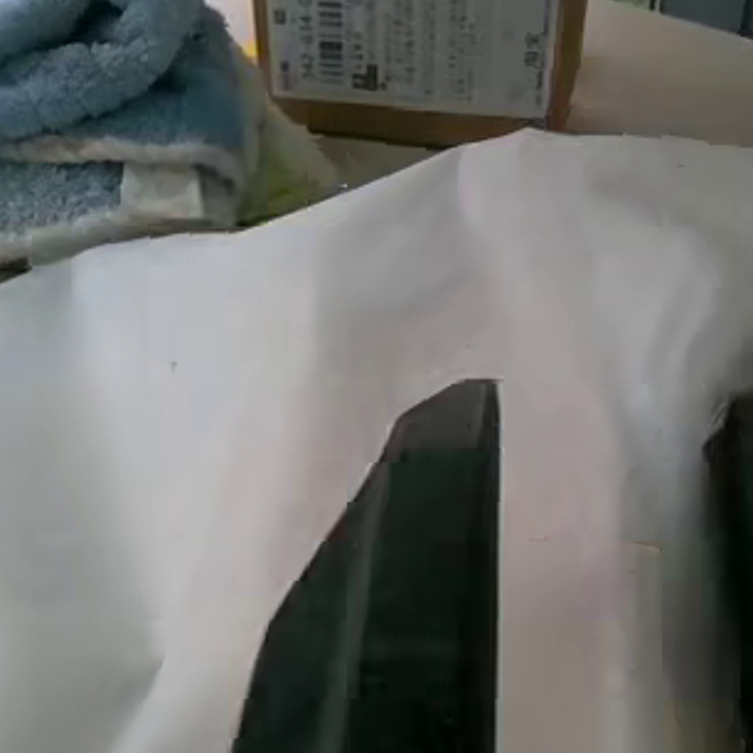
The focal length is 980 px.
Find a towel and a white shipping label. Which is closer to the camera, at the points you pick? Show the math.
Towel: at (70, 109), depth ≈ 29.7 cm
White shipping label: at (382, 18), depth ≈ 40.4 cm
Depths: 29.7 < 40.4
Closer to the camera: towel
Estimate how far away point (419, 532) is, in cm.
7.0
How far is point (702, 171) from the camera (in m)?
0.149
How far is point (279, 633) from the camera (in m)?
0.067
